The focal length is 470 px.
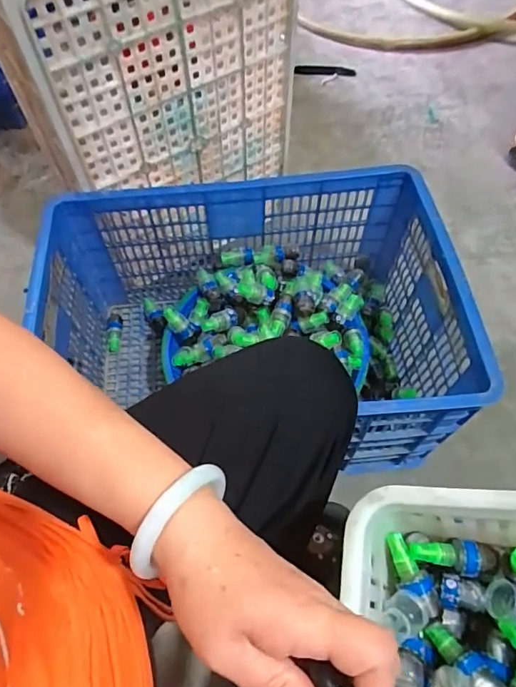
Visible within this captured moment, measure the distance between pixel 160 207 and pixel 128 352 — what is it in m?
0.324

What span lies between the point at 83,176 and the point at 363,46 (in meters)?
1.122

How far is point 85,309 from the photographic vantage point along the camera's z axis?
86.5cm

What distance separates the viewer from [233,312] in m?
0.788

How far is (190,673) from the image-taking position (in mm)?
681

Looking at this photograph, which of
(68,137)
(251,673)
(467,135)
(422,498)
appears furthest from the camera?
(467,135)

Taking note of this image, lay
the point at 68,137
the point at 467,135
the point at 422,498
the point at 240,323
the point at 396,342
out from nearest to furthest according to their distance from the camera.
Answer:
the point at 422,498 < the point at 68,137 < the point at 240,323 < the point at 396,342 < the point at 467,135

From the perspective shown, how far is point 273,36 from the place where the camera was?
76.2 cm

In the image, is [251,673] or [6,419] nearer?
[251,673]

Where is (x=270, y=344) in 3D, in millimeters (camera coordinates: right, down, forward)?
(12, 1, 457)

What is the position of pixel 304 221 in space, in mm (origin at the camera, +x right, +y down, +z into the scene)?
(84, -223, 857)

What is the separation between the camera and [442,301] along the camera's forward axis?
2.321 ft

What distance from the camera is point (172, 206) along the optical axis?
78.0cm

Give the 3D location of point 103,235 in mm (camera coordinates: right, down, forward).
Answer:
(-275, -193, 825)

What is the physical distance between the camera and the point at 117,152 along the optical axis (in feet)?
2.406

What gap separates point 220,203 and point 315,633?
0.687 metres

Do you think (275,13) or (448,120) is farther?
(448,120)

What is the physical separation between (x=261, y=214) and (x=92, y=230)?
29.8 centimetres

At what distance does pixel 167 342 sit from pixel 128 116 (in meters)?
0.362

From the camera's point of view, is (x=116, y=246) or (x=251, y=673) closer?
(x=251, y=673)

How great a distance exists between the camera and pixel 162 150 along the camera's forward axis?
785mm

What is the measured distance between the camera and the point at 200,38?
2.260 feet

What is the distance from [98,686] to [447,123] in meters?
1.505
